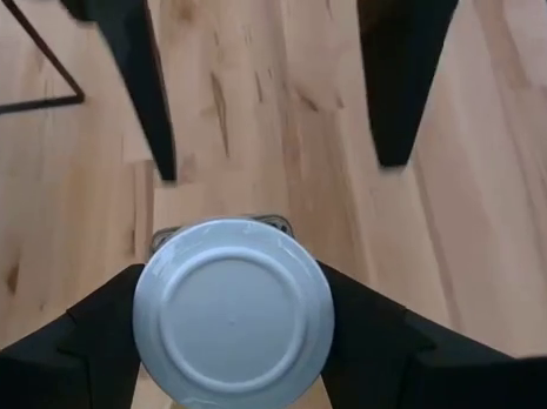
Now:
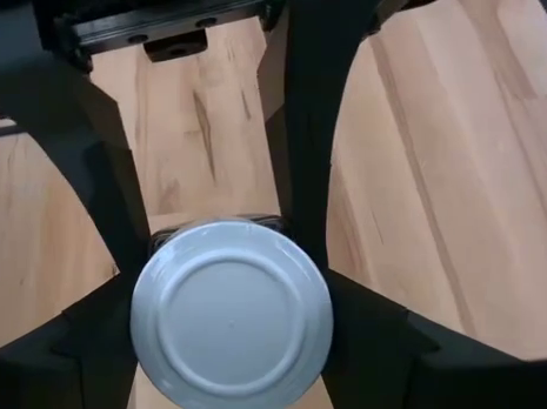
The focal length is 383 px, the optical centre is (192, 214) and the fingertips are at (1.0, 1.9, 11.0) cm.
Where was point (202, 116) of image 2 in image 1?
[219, 95]
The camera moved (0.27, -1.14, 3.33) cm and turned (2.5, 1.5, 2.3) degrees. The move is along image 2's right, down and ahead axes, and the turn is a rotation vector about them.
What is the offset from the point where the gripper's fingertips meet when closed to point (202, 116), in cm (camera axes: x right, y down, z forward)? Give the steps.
In image 1: (219, 95)
Lens distortion: small
With the camera's turn undone = (219, 95) rotated by (-2.5, -1.5, -2.3) degrees = (204, 112)
Parallax in y = 112 - 116 = -4 px, too small to triangulate
Estimated depth ~ 35.1 cm
Right of the camera = (x - centre x) * depth / focal length = (202 - 192) * 35.1 / 383 = 0.9 cm
Down from the camera = (y - centre y) * depth / focal length = (116 - 214) * 35.1 / 383 = -9.0 cm
From the fingertips = (right, down, depth) - fingertips = (0.9, -9.0, 35.1) - (1.0, 1.9, 11.0) = (-0.1, -10.9, 24.1) cm
If I closed now, would that point be between the fingertips? no
